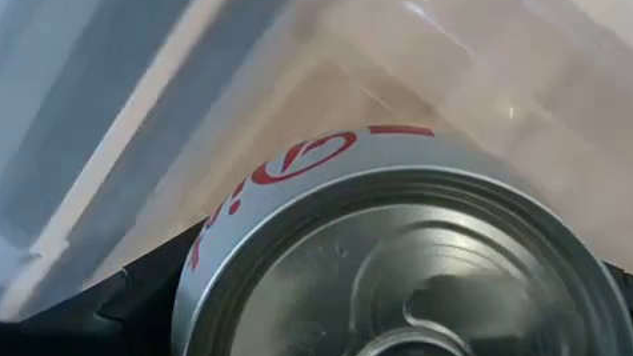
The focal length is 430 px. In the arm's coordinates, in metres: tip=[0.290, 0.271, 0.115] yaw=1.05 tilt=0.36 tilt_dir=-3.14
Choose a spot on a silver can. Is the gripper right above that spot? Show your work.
Silver can: pixel (404, 276)
Going straight down, the gripper lands at: (360, 235)
Offset right in the image ≈ 0.011 m
Offset up in the image ≈ 0.002 m
Image right, in the arm's axes = (cos(yaw), sin(yaw)) = (cos(1.05), sin(1.05)) = (0.498, 0.867)
Image up, in the arm's axes = (-sin(yaw), cos(yaw)) = (-0.867, 0.498)
Move = offset right × image right + offset up × image up = 0.011 × (0.498, 0.867) + 0.002 × (-0.867, 0.498) = (0.004, 0.011) m
Goal = tip + move = (0.290, 0.271) + (0.004, 0.011) = (0.294, 0.282) m
Distance to move = √(0.004² + 0.011²) = 0.012 m
Lined up (within 0.02 m)? 0.012 < 0.02, so yes
